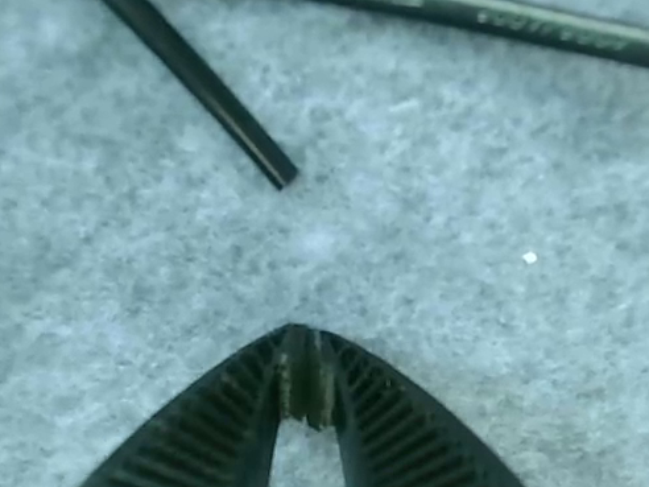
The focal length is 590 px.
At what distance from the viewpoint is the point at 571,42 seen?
80 mm

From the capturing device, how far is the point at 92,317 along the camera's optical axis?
0.383ft

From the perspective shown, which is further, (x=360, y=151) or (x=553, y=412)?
(x=553, y=412)

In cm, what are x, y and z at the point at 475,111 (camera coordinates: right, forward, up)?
(2.4, 9.2, 2.1)

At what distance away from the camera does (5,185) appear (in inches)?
4.12

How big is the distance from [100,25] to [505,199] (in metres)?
0.07

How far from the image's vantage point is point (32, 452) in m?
0.14

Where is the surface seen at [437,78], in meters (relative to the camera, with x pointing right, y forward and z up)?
(0.017, 0.090, 0.025)

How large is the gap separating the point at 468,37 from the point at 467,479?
0.209 ft

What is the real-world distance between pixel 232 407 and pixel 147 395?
35mm

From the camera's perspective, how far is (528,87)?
3.51 inches

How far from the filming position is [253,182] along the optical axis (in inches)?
4.00

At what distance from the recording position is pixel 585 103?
90 mm

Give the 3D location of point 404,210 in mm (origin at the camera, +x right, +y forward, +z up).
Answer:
(14, 100, 6)

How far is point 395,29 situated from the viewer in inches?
3.44

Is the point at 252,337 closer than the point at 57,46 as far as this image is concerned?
No

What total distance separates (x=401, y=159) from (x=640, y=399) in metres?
0.07

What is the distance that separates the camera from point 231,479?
8.5 cm

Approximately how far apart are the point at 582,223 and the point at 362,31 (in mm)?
49

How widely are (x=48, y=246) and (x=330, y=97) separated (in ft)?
0.19
